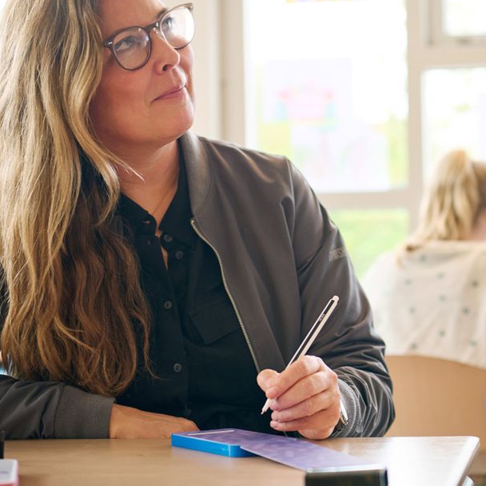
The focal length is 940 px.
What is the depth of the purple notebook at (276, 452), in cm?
99.6
